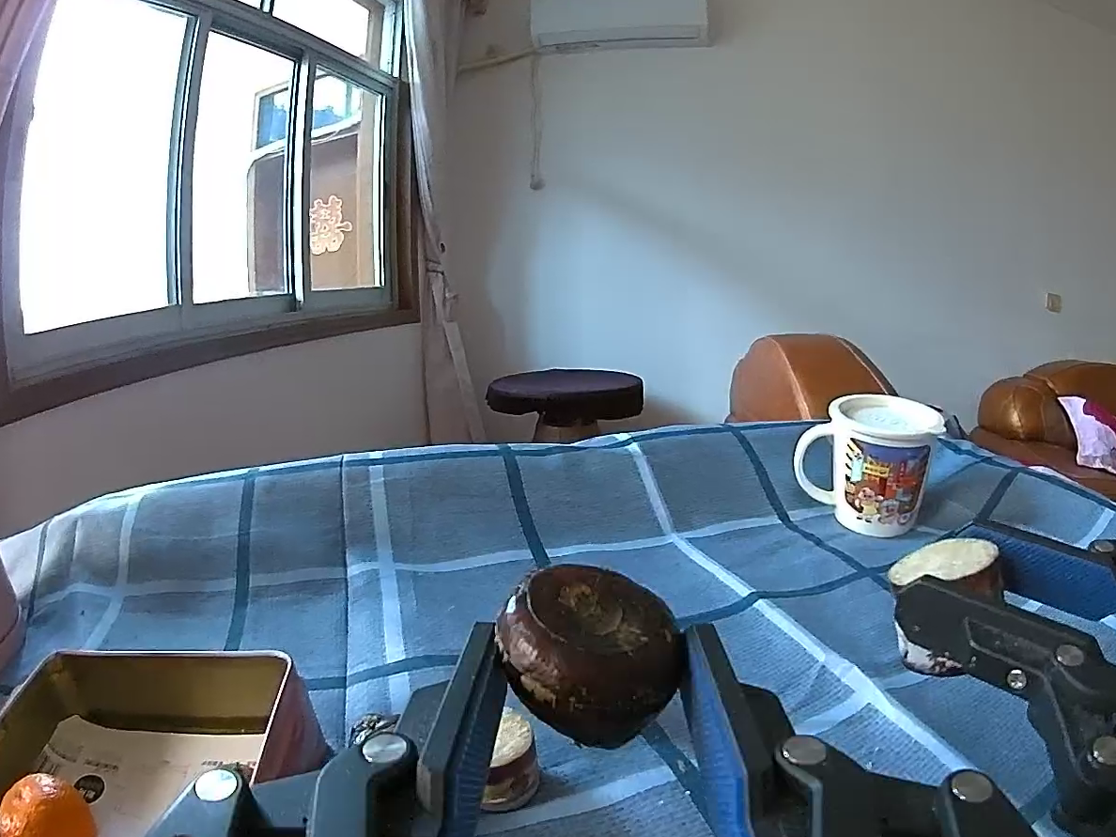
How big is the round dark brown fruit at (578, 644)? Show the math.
Physical size ≈ 3.6 cm
Edges: (510, 599), (667, 703)
Size in the image = √((667 - 510)² + (703 - 599)²) = 188 px
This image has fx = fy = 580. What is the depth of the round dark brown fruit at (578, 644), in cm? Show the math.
Distance = focal length · physical size / size in the image = 580 · 3.6 / 188 = 11.1 cm
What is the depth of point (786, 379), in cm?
138.5
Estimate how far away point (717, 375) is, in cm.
250.7
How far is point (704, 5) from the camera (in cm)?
177.5
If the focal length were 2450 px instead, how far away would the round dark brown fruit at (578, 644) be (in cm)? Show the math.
Distance = focal length · physical size / size in the image = 2450 · 3.6 / 188 = 46.9 cm
